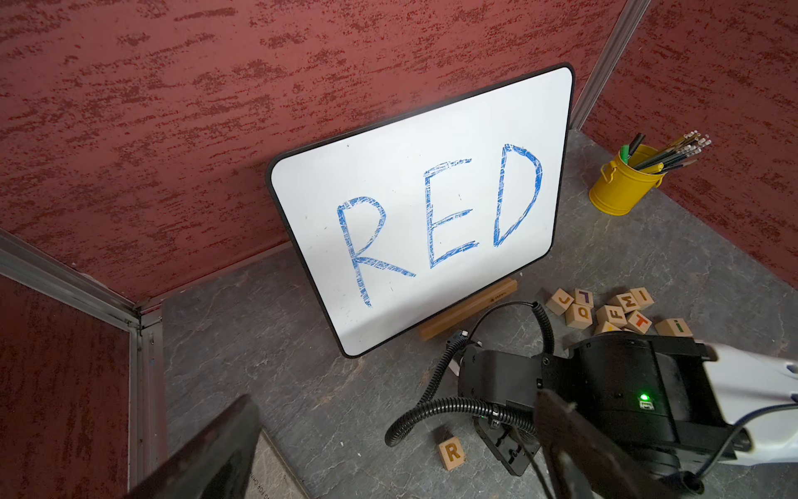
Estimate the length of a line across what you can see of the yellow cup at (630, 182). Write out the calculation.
True size ≈ 9.7 cm
Endpoints: (610, 161), (642, 196)
Size in the image = √((642 − 610)² + (196 − 161)²) = 47 px
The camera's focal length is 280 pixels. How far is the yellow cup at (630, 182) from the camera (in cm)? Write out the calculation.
Depth = focal length × true size / size in the image = 280 × 9.7 / 47 = 57.8 cm
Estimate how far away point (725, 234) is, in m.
0.638
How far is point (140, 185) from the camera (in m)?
0.411
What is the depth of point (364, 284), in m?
0.380
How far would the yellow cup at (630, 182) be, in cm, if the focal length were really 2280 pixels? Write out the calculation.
Depth = focal length × true size / size in the image = 2280 × 9.7 / 47 = 470.6 cm
